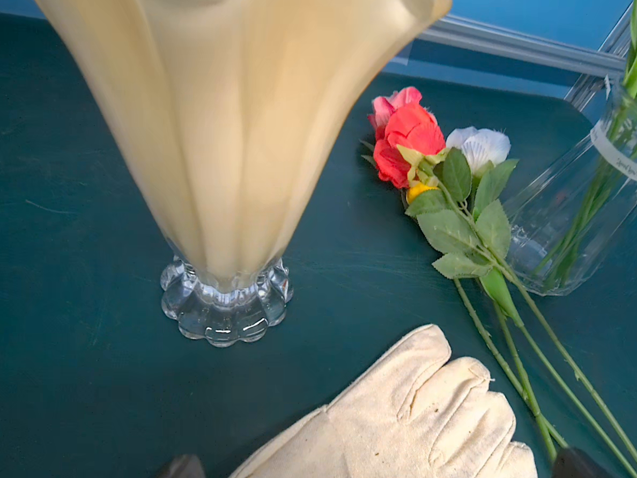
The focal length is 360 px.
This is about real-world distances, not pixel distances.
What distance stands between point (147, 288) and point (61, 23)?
7.12 inches

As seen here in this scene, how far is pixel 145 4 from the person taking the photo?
9.0cm

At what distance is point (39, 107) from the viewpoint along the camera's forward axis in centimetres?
34.7

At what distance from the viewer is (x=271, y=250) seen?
0.655 feet

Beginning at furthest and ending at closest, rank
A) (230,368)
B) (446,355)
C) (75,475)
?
(446,355) → (230,368) → (75,475)

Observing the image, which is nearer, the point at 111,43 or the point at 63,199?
the point at 111,43

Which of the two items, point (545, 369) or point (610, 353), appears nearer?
point (545, 369)

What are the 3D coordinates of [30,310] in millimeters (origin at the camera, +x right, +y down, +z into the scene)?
(-170, 41, 252)

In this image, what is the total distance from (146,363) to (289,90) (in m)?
0.194

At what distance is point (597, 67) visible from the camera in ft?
1.966

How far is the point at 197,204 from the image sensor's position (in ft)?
0.529

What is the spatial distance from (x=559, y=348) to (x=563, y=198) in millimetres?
130

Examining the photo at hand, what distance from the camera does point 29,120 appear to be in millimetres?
337

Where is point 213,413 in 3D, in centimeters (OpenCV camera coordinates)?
(-6.1, 10.0, 23.1)

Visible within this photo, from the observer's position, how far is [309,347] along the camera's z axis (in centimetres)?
26.4

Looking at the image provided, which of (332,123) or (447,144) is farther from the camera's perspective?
(447,144)

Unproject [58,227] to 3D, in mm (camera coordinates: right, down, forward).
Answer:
(-176, -7, 287)

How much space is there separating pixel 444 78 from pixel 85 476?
24.28 inches

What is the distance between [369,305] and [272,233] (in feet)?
0.451

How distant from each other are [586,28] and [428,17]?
0.729m

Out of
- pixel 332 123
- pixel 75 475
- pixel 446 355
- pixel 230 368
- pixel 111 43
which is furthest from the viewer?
pixel 446 355

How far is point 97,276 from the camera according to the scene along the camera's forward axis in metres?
0.271

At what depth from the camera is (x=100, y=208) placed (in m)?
0.301
